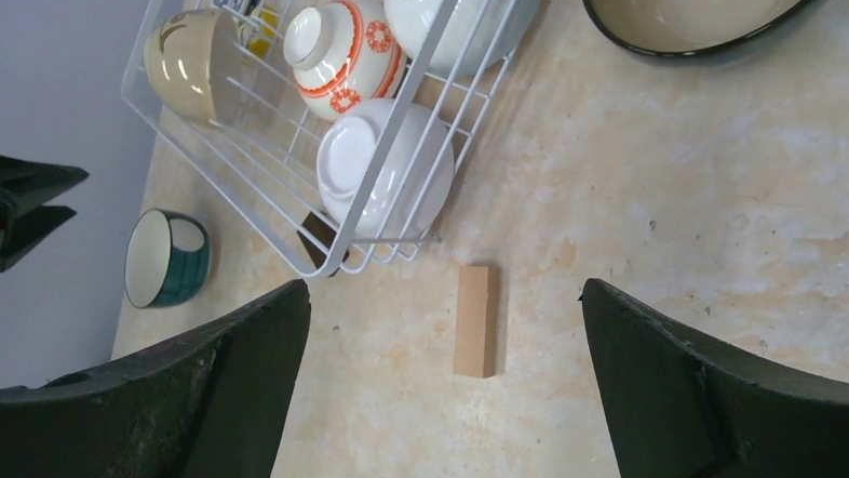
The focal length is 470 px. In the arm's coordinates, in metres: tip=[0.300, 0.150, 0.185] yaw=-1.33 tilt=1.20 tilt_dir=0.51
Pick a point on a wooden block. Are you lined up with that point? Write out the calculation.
Wooden block: pixel (479, 277)
Spot straight below the gripper: (610, 314)
Error right in the picture ≈ -0.084 m
Error up in the picture ≈ 0.027 m
Picture right, in the arm's axes = (cos(yaw), sin(yaw)) = (cos(-1.33), sin(-1.33)) = (0.238, -0.971)
Picture up, in the arm's axes = (-sin(yaw), cos(yaw)) = (0.971, 0.238)
Move = error right × picture right + error up × picture up = -0.084 × (0.238, -0.971) + 0.027 × (0.971, 0.238) = (0.006, 0.088) m
Goal = tip + move = (0.300, 0.150) + (0.006, 0.088) = (0.306, 0.238) m
Length of the move = √(0.006² + 0.088²) = 0.088 m
Lined up (within 0.02 m)? 0.088 ≥ 0.02, so no
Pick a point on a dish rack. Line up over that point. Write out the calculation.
Dish rack: pixel (281, 131)
Spot straight below the gripper: (610, 314)
Error right in the picture ≈ -0.341 m
Error up in the picture ≈ 0.207 m
Picture right, in the arm's axes = (cos(yaw), sin(yaw)) = (cos(-1.33), sin(-1.33)) = (0.238, -0.971)
Picture up, in the arm's axes = (-sin(yaw), cos(yaw)) = (0.971, 0.238)
Move = error right × picture right + error up × picture up = -0.341 × (0.238, -0.971) + 0.207 × (0.971, 0.238) = (0.120, 0.380) m
Goal = tip + move = (0.300, 0.150) + (0.120, 0.380) = (0.420, 0.530) m
Length of the move = √(0.120² + 0.380²) = 0.398 m
Already lined up (within 0.02 m)? 0.398 ≥ 0.02, so no
